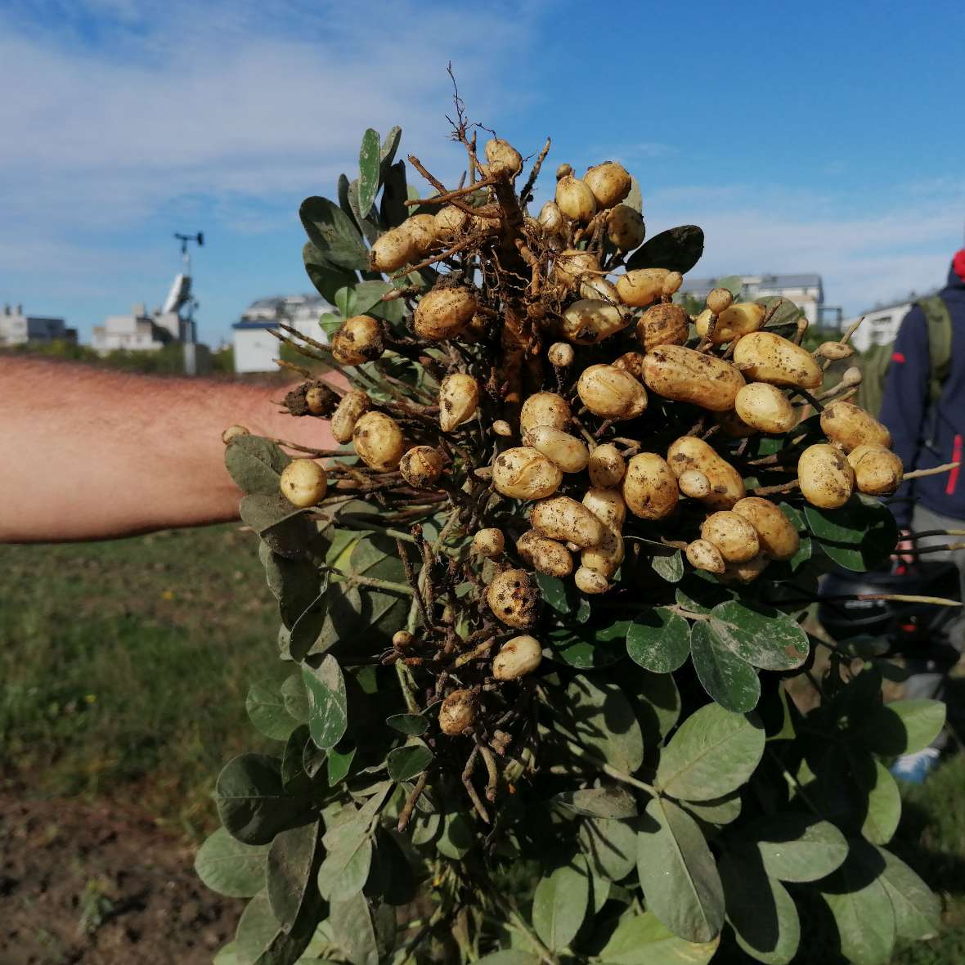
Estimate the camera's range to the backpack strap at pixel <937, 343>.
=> 4.27 meters
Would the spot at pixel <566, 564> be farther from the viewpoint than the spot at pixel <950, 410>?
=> No
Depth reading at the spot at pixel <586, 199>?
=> 2.14 meters
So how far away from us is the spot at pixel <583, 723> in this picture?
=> 2.22 meters
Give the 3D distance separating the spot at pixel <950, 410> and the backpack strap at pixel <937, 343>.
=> 0.22 meters
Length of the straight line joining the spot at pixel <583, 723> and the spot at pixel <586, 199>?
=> 0.87 meters
